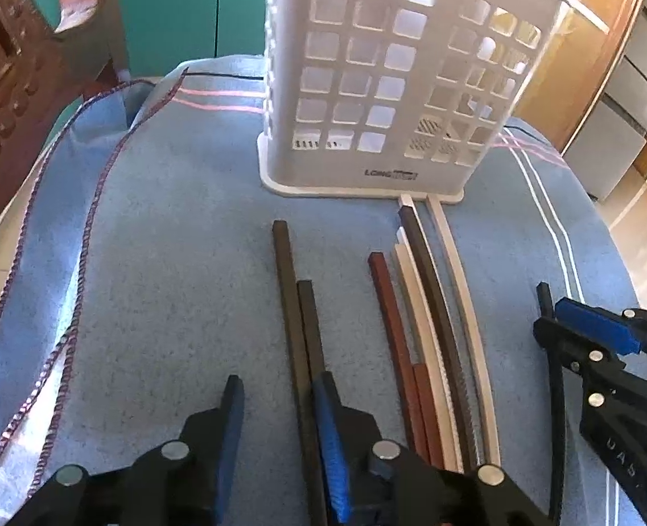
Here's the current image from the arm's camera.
Q1. Give the depth of the surface at (165,50) relative to the camera. A rough figure will do.
A1. Looks like 98 cm.

Q2. What distance is there between the surface at (324,394) and the surface at (409,505)? A rough figure will do.
A2. I'd say 5 cm.

Q3. Which is closer to where the photo was taken from, the surface at (208,453) or the surface at (303,354)?
A3. It's the surface at (208,453).

Q4. what is distance of the surface at (409,505) to the camera
A rough figure will do.
A4. Maybe 6 cm.

